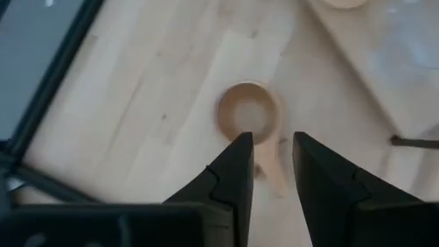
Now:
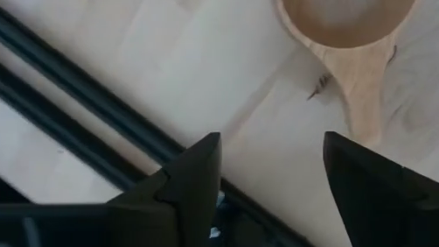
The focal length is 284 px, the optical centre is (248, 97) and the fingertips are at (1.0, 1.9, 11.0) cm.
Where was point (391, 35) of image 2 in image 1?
[274, 134]
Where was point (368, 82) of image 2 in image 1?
[272, 159]
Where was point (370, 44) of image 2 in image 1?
[267, 140]
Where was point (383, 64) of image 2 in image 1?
[275, 148]
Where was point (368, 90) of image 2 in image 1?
[274, 165]
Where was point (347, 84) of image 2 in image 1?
[264, 163]
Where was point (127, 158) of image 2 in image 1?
out of view
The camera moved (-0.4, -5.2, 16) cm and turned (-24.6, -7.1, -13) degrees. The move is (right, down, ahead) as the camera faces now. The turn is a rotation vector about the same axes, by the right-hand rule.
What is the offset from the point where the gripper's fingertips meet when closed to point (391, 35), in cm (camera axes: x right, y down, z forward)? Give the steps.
Same point in image 1: (274, 134)
Lens distortion: small
With the camera's turn undone = (274, 134) rotated by (24.6, 7.1, 13) degrees = (317, 19)
Disparity in x = 317 − 391 = -74 px
Pixels from centre = 317 − 248 = 69 px
Depth = (focal length × move right − pixels from centre × move ahead) / disparity = (284 × (-0.4) − 69 × 16) / (-74) = (-113.6 − 1104) / (-74) = -1217.6 / (-74) = 16.5 cm
Right of the camera = (x − centre x) × depth / focal length = (391 − 248) × 16.5 / 284 = 8.3 cm
Down from the camera = (y − centre y) × depth / focal length = (35 − 97) × 16.5 / 284 = -3.6 cm
From the fingertips = (right, down, depth) − fingertips = (8.3, -3.6, 16.5) − (1.0, 1.9, 11.0) = (7.3, -5.5, 5.5) cm
Between the fingers? no
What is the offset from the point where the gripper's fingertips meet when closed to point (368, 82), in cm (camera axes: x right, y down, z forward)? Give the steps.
Same point in image 1: (272, 159)
Lens distortion: small
With the camera's turn undone = (272, 159) rotated by (24.6, 7.1, 13) degrees = (307, 44)
Disparity in x = 307 − 368 = -61 px
Pixels from centre = 307 − 248 = 59 px
Depth = (focal length × move right − pixels from centre × move ahead) / disparity = (284 × (-0.4) − 59 × 16) / (-61) = (-113.6 − 944) / (-61) = -1057.6 / (-61) = 17.3 cm
Right of the camera = (x − centre x) × depth / focal length = (368 − 248) × 17.3 / 284 = 7.3 cm
Down from the camera = (y − centre y) × depth / focal length = (82 − 97) × 17.3 / 284 = -0.9 cm
From the fingertips = (right, down, depth) − fingertips = (7.3, -0.9, 17.3) − (1.0, 1.9, 11.0) = (6.3, -2.8, 6.3) cm
Between the fingers? no
